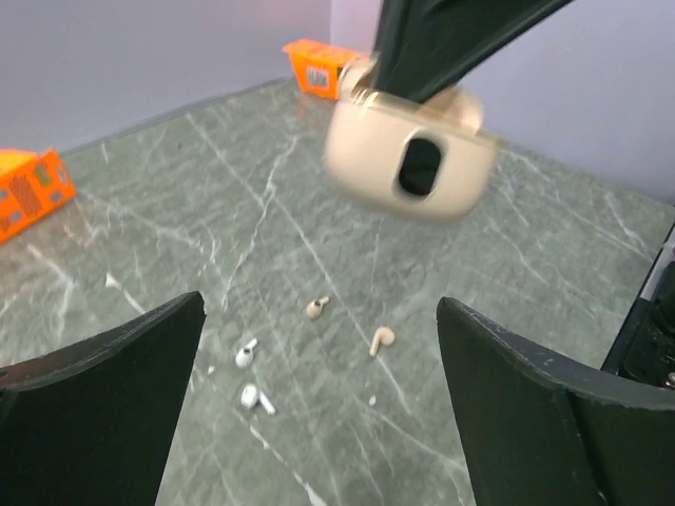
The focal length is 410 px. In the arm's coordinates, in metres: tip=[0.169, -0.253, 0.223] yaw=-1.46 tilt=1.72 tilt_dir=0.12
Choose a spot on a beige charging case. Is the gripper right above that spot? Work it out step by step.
Beige charging case: pixel (375, 129)
Where the gripper would land: (309, 502)
Offset right in the image ~ 0.013 m
Offset up in the image ~ 0.010 m
Image right, in the arm's axes = (cos(yaw), sin(yaw)) = (cos(-1.46), sin(-1.46)) = (0.111, -0.994)
Image up, in the arm's axes = (-sin(yaw), cos(yaw)) = (0.994, 0.111)
Move = offset right * image right + offset up * image up = 0.013 * (0.111, -0.994) + 0.010 * (0.994, 0.111) = (0.011, -0.012) m
New position = tip + move = (0.169, -0.253) + (0.011, -0.012) = (0.180, -0.265) m
Distance to move = sqrt(0.011**2 + (-0.012)**2) = 0.016 m
Lined up (within 0.02 m)? 0.016 < 0.02, so yes
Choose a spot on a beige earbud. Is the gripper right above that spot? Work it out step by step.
Beige earbud: pixel (383, 336)
Where the gripper would land: (309, 502)
Offset right in the image ~ 0.060 m
Offset up in the image ~ 0.136 m
Image right, in the arm's axes = (cos(yaw), sin(yaw)) = (cos(-1.46), sin(-1.46)) = (0.111, -0.994)
Image up, in the arm's axes = (-sin(yaw), cos(yaw)) = (0.994, 0.111)
Move = offset right * image right + offset up * image up = 0.060 * (0.111, -0.994) + 0.136 * (0.994, 0.111) = (0.142, -0.045) m
New position = tip + move = (0.169, -0.253) + (0.142, -0.045) = (0.311, -0.298) m
Distance to move = sqrt(0.142**2 + (-0.045)**2) = 0.149 m
Lined up (within 0.02 m)? 0.149 >= 0.02, so no
